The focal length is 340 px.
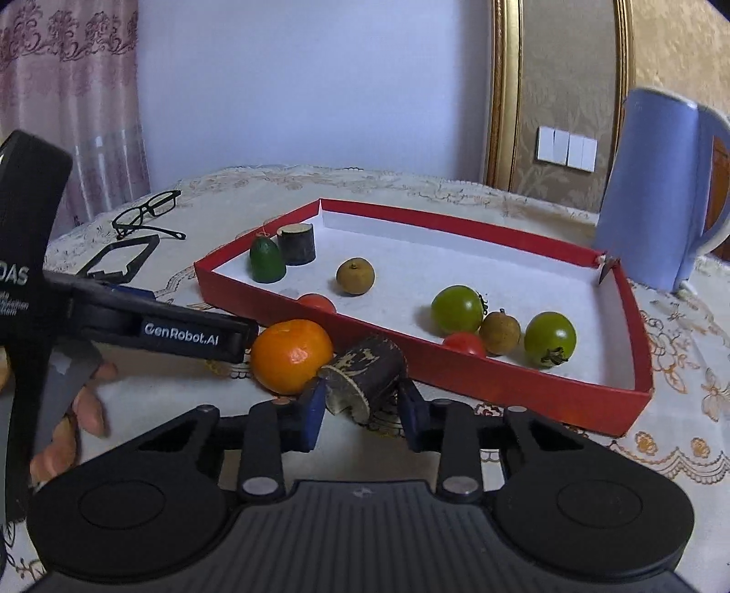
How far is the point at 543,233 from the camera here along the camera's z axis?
1.308 feet

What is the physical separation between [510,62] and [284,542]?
0.920m

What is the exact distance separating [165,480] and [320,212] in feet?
1.144

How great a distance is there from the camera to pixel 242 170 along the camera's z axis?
2.412ft

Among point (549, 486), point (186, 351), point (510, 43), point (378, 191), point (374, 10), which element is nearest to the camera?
point (549, 486)

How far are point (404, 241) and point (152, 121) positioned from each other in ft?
3.952

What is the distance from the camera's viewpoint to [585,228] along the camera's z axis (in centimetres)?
43.5

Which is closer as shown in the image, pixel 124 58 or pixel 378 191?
pixel 378 191

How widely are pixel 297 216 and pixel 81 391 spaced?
26.1 centimetres

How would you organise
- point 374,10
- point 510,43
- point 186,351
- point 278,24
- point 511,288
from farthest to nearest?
point 278,24 → point 374,10 → point 510,43 → point 511,288 → point 186,351

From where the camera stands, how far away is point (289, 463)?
143 mm

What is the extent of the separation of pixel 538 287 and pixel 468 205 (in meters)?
0.248

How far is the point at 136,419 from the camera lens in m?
0.153

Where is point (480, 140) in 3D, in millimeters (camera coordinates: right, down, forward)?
(332, -451, 823)

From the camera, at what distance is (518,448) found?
0.069 m

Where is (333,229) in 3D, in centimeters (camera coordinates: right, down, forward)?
(-3.0, -8.4, 37.5)

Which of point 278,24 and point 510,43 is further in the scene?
point 278,24

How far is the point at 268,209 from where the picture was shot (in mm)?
456

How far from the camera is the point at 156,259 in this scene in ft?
1.083

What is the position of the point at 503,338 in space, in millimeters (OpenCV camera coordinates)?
(85, 20, 191)

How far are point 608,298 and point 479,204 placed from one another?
288 mm

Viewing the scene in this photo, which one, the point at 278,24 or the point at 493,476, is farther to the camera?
the point at 278,24

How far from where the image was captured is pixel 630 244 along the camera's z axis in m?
0.294
